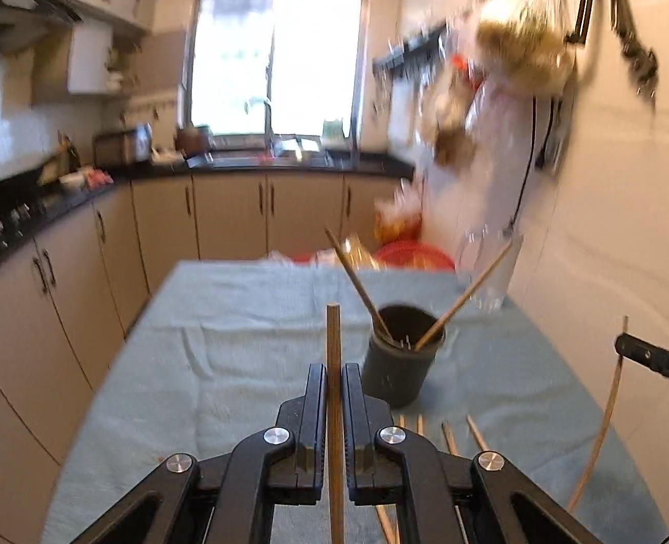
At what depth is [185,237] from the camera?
1.52 metres

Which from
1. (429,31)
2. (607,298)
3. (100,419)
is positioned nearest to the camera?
(100,419)

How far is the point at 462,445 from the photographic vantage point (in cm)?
29.5

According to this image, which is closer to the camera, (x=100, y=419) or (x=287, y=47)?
(x=100, y=419)

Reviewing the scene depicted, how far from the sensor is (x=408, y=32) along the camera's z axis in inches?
56.29

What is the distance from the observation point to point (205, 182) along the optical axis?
1.41 meters

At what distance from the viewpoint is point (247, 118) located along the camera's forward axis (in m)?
1.89

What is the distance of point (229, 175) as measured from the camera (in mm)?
1416

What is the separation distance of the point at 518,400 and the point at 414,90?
151.7 centimetres

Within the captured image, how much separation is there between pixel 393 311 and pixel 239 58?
2.14 meters

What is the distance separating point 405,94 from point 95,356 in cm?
196.9

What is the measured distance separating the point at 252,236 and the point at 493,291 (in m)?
1.25

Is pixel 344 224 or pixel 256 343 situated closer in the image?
pixel 256 343

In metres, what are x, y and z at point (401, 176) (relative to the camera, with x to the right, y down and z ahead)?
(0.330, -0.478, 1.507)

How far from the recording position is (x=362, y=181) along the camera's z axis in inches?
59.18

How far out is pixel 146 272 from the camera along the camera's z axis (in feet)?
5.18

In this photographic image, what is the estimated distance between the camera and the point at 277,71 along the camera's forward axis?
5.757ft

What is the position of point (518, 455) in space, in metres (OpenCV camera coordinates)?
(0.216, 0.209, 0.276)

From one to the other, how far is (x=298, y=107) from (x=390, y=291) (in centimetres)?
173.9

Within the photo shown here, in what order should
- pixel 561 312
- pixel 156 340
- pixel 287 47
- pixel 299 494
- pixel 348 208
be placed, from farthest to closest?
pixel 287 47 > pixel 348 208 > pixel 561 312 > pixel 156 340 > pixel 299 494

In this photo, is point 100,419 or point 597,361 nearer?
point 100,419

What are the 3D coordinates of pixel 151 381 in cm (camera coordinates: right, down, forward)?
(-23.1, 13.4, 33.1)

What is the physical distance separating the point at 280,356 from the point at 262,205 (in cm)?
121.1
